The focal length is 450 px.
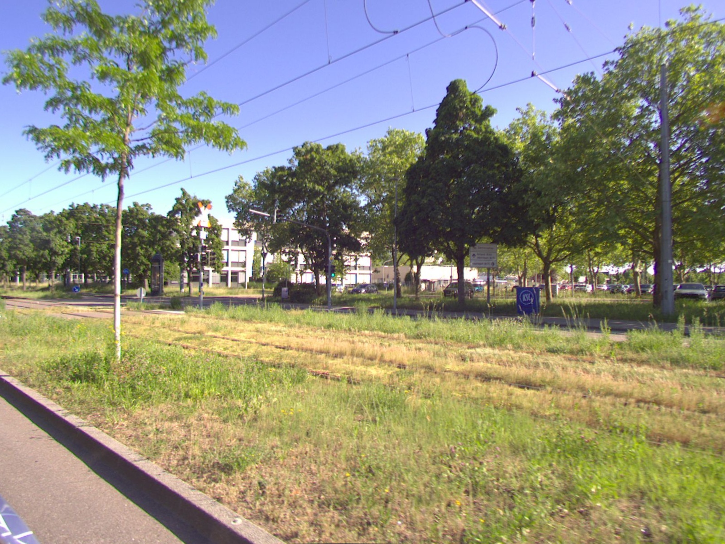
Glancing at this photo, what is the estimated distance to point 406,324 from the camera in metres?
12.8

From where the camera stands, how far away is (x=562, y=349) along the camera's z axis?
9762 millimetres

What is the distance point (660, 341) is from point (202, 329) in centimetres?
1121

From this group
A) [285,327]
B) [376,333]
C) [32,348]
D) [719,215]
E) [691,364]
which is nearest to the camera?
[32,348]

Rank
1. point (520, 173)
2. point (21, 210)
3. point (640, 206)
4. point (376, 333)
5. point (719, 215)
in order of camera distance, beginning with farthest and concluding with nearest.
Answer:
point (21, 210) > point (520, 173) > point (640, 206) > point (719, 215) > point (376, 333)

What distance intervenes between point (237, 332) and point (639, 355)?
9.33 metres

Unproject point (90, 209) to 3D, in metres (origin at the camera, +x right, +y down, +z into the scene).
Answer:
(-46.60, -10.39, 75.78)

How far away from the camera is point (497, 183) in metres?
26.1

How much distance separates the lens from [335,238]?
116 feet

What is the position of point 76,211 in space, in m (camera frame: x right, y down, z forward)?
(-47.86, -9.73, 73.69)

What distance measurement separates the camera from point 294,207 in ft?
137

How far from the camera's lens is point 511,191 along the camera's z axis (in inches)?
1046

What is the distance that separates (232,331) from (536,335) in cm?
794

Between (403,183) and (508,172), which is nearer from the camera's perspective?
(508,172)

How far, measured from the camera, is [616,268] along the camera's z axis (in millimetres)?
74713

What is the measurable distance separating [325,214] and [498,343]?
27.9 meters

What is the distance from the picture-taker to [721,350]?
8327 millimetres

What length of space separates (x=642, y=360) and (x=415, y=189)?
2155 cm

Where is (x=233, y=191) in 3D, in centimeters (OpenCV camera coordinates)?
(-1142, -694, 3941)

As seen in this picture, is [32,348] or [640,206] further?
[640,206]

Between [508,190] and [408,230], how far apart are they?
240 inches

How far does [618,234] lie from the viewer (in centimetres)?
2463
